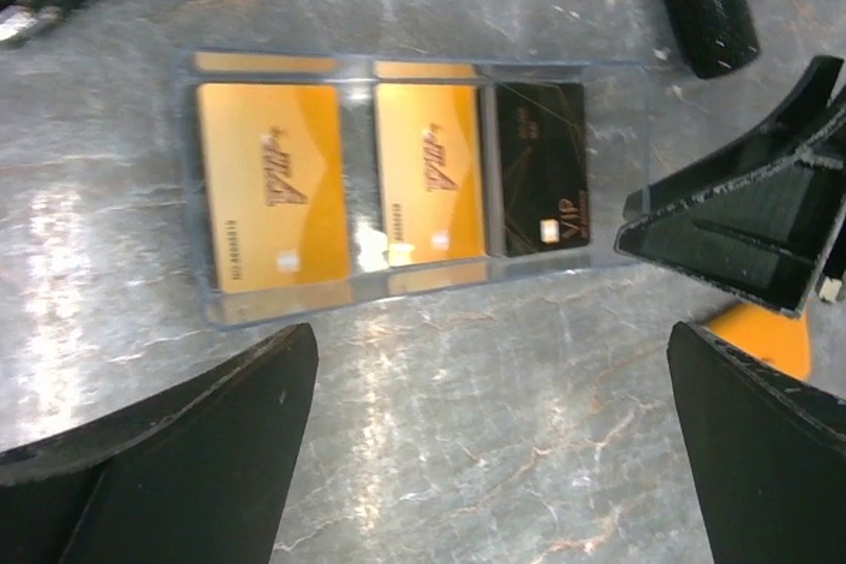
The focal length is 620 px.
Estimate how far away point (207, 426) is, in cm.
9.2
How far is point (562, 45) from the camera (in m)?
0.331
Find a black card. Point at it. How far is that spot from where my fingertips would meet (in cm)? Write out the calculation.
Where the fingertips would meet: at (491, 334), depth: about 14.9 cm
Black card: at (541, 108), depth: about 30.5 cm
Ahead = object depth - fingertip depth = 30.5 - 14.9 = 15.6 cm
Right of the fingertips: about 2.3 cm
Down from the fingertips: about -9.3 cm
Total distance = sqrt(ahead^2 + right^2 + down^2) = sqrt(15.6^2 + 2.3^2 + (-9.3)^2) = 18.3 cm
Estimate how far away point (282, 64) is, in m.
0.265
